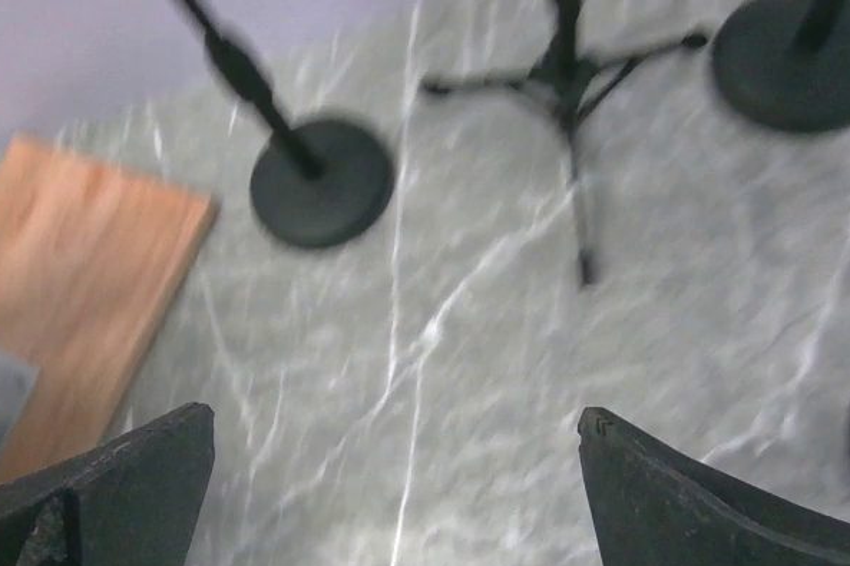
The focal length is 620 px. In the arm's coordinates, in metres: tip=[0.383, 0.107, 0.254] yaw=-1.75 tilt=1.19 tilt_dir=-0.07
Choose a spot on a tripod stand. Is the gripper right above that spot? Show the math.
Tripod stand: pixel (572, 70)
Where the gripper would land: (514, 491)
Gap right in the image ≈ 0.052 m
Gap up in the image ≈ 0.233 m
Image right, in the arm's axes = (cos(yaw), sin(yaw)) = (cos(-1.75), sin(-1.75)) = (-0.178, -0.984)
Image up, in the arm's axes = (-sin(yaw), cos(yaw)) = (0.984, -0.178)
Move = gap right * image right + gap up * image up = 0.052 * (-0.178, -0.984) + 0.233 * (0.984, -0.178) = (0.220, -0.093) m
Goal = tip + move = (0.383, 0.107) + (0.220, -0.093) = (0.603, 0.014) m
Distance to move = sqrt(0.220^2 + (-0.093)^2) = 0.239 m
Lined up (within 0.02 m)? 0.239 >= 0.02, so no
